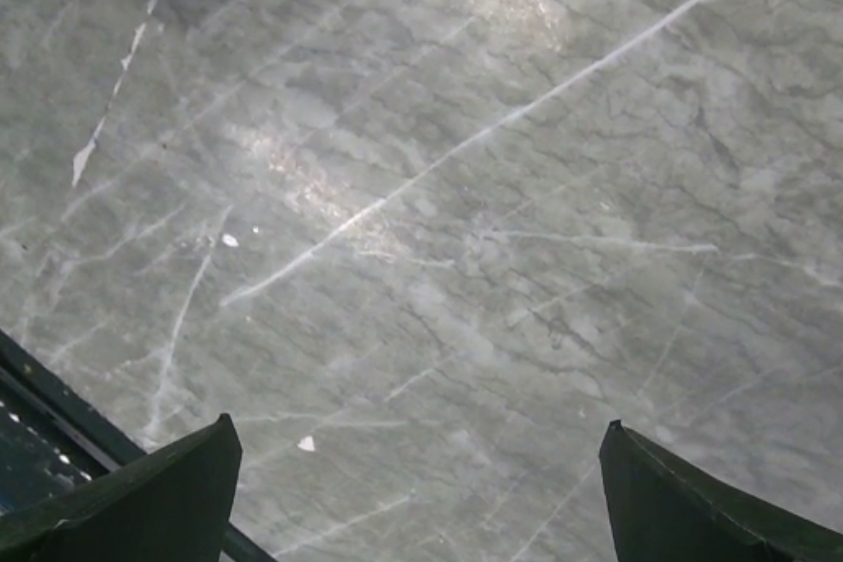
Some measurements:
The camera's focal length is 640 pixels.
(1) what's the forward distance to the black mounting rail at pixel (4, 428) from the fingertips along the approach axis
[1] 7.4 cm
[2] 4.4 cm
[3] 2.6 cm
[4] 12.5 cm
Solution: 4
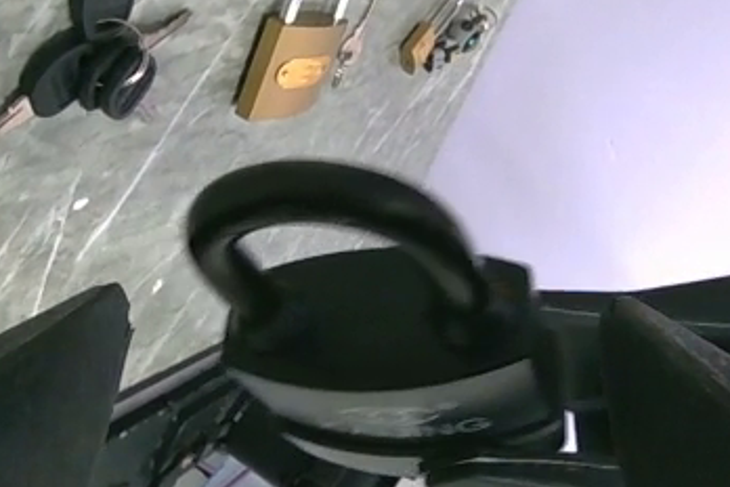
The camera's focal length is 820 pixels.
(2) what's the forward distance to the brass padlock at pixel (296, 55) from the fingertips along the approach axis
[1] 49.9 cm
[2] 74.5 cm
[3] 33.5 cm
[4] 22.4 cm
Solution: 4
